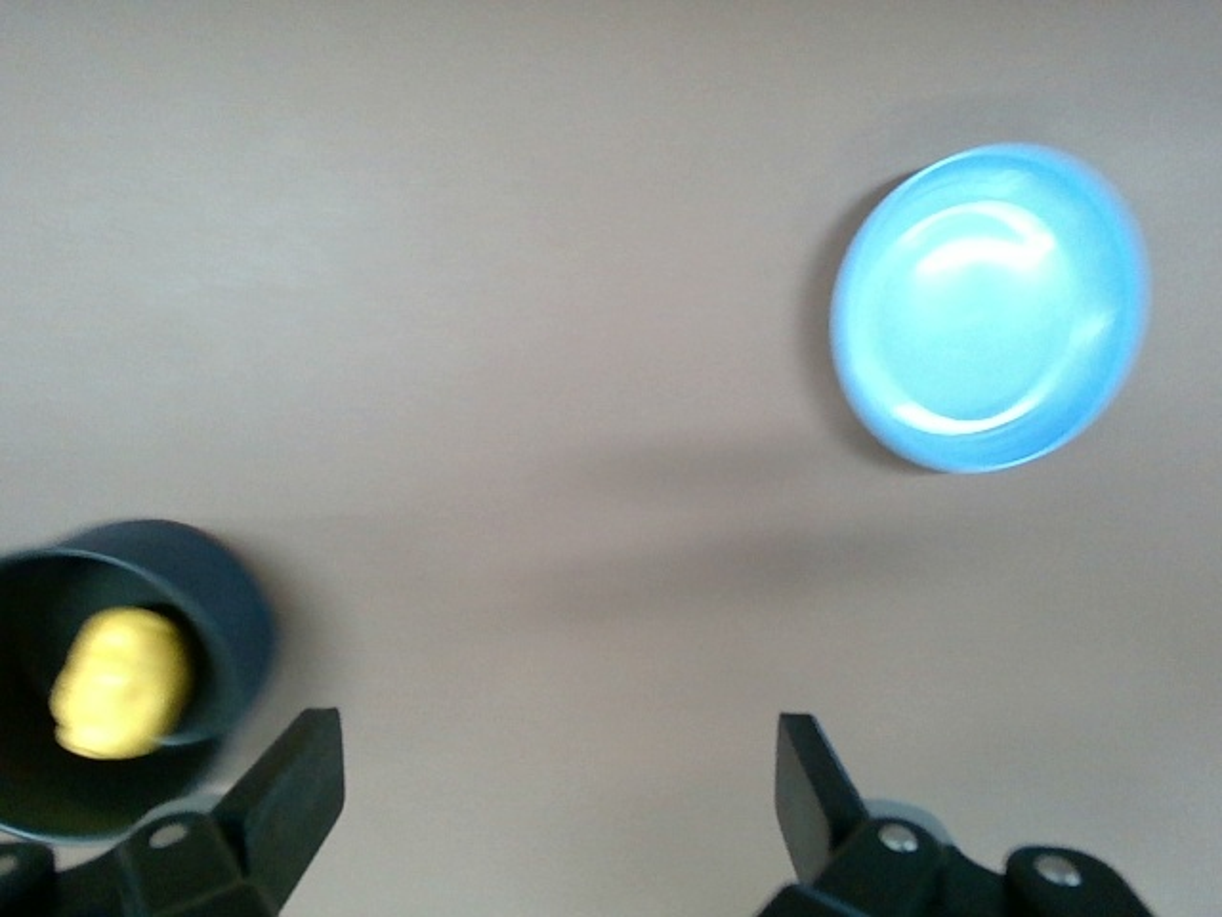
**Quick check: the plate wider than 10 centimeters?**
yes

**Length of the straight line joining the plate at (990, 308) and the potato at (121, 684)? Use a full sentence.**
The distance from the plate to the potato is 56.6 centimeters.

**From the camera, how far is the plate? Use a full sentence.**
The photo places the plate at a depth of 47.5 centimeters.

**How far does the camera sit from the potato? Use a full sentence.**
The potato lies at roughly 40.5 centimeters from the camera.

